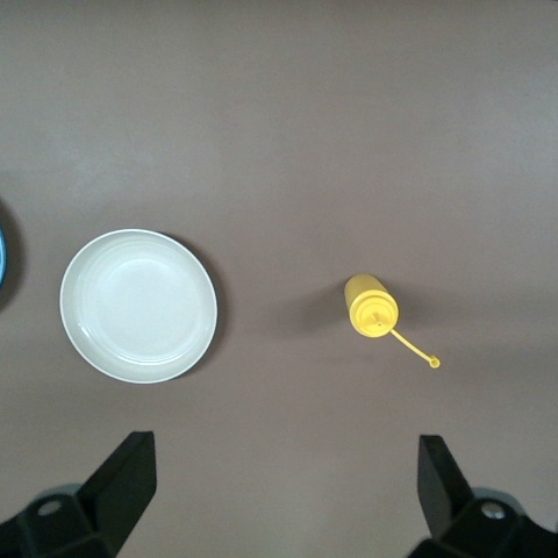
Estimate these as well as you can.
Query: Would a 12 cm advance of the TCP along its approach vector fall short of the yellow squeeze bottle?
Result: Yes
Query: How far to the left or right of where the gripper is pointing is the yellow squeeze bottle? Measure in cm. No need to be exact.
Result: Right 6 cm
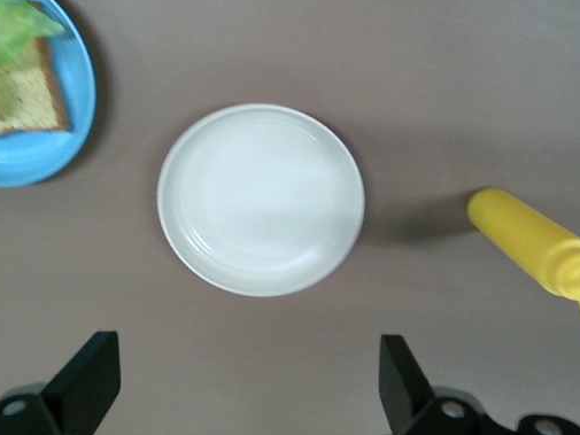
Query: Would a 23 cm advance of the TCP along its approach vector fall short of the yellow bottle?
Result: No
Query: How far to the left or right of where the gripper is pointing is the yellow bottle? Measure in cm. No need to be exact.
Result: Right 22 cm
